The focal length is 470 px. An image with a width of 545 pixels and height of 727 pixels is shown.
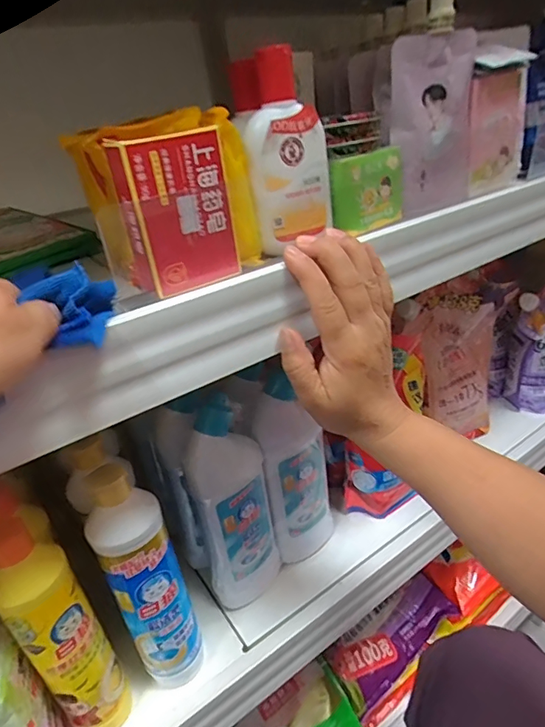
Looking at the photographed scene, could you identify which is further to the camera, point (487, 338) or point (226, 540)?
point (487, 338)

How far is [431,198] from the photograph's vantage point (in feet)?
1.33

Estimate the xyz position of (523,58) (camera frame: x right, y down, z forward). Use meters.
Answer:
(0.233, -0.284, 0.433)

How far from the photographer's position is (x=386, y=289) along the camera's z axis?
350 mm

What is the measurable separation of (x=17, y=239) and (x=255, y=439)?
284 mm

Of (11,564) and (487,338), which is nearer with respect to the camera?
(11,564)

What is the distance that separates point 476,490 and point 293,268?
0.20 metres

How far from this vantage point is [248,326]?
1.048 ft

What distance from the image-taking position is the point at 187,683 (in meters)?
0.45

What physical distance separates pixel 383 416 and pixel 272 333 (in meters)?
0.10

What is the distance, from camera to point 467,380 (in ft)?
2.18

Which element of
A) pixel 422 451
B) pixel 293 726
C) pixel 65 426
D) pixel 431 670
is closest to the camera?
pixel 65 426

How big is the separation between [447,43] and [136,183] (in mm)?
273

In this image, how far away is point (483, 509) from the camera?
1.092 feet

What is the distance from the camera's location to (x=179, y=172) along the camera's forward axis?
271 millimetres

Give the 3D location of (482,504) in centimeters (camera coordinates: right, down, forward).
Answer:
(15.0, 10.1, 33.3)

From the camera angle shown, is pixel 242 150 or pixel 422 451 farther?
pixel 422 451

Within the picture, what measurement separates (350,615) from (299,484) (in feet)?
0.51

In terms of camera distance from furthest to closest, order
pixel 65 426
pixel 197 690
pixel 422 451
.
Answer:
pixel 197 690, pixel 422 451, pixel 65 426

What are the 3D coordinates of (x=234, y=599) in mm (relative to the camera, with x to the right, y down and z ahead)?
(-40, 252, 499)

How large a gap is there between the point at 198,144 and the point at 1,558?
12.06 inches

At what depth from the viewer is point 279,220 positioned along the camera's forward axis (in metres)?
0.33

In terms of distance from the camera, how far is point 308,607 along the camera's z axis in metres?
0.50
